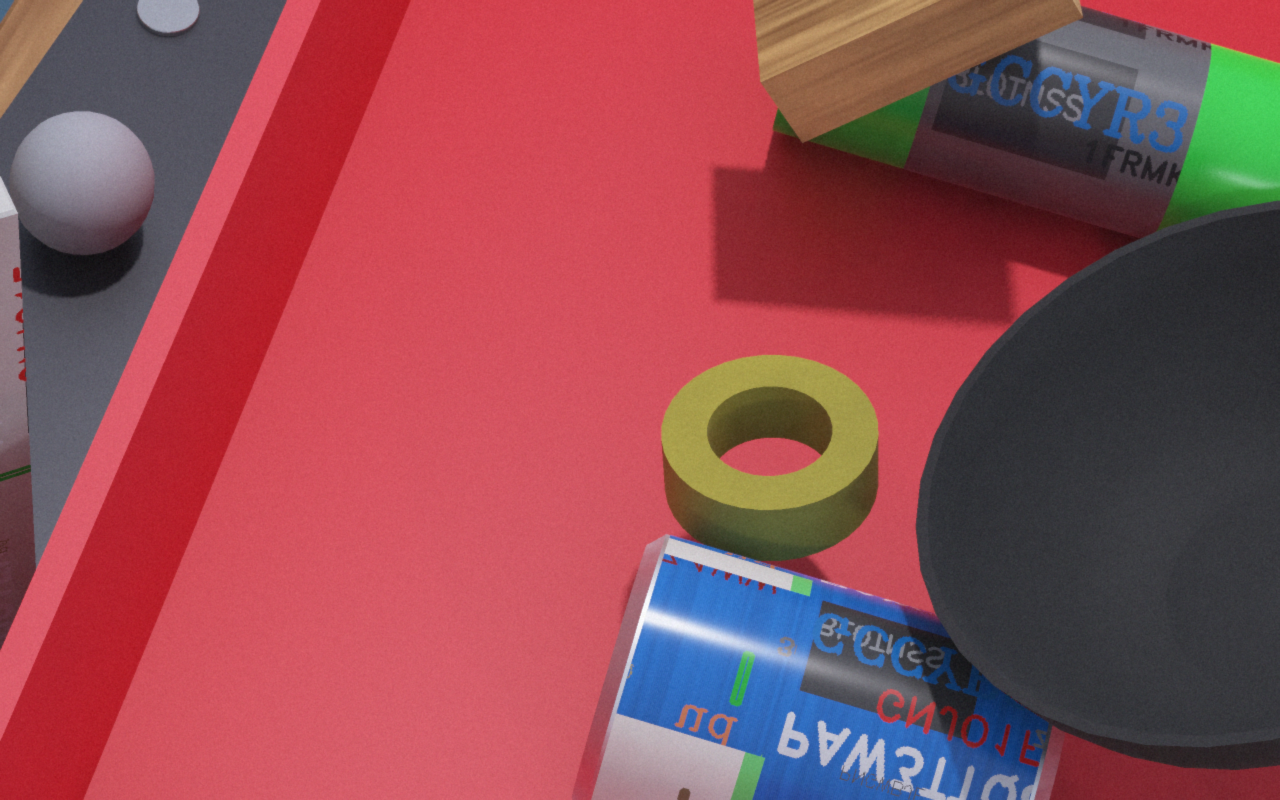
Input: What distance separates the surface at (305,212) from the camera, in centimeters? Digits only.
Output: 86
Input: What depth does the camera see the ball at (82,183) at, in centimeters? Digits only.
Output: 84
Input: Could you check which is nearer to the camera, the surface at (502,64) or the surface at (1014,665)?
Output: surface at (1014,665)
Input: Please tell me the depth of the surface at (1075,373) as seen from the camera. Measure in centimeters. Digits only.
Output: 79
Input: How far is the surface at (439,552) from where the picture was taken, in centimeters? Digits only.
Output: 83
